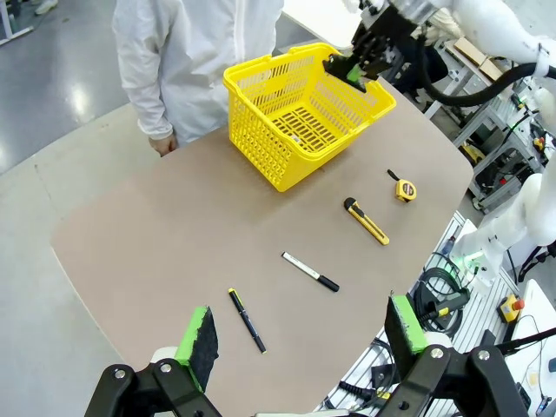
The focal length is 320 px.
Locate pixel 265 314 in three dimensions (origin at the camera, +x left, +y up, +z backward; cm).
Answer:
(2.1, -19.2, -57.0)

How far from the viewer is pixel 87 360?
3.609ft

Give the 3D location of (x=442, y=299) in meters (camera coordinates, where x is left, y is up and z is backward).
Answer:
(-0.523, -0.275, -0.870)

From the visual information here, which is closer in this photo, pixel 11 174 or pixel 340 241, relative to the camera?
pixel 340 241

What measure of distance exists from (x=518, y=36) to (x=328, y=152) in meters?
0.386

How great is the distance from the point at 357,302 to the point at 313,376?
0.604 feet

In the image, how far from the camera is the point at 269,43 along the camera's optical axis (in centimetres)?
80.3

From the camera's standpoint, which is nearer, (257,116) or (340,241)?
(257,116)

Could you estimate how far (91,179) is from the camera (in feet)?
4.956

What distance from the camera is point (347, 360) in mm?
568

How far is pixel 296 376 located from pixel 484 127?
2845 millimetres

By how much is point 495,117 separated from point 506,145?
0.258 metres

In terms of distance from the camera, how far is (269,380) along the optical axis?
51.3 cm

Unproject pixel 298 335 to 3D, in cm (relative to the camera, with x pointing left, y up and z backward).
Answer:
(-4.2, -23.6, -56.8)

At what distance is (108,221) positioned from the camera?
56.2 cm

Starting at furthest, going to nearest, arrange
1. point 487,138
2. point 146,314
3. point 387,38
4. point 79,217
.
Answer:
point 487,138 > point 79,217 > point 146,314 > point 387,38

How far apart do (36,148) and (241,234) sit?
1.670 m

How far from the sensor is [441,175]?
92.3 cm

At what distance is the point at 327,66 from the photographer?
22.11 inches

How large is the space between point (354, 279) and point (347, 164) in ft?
1.016

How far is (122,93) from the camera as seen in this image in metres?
1.850

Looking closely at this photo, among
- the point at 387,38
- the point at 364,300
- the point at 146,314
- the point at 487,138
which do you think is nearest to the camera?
the point at 387,38
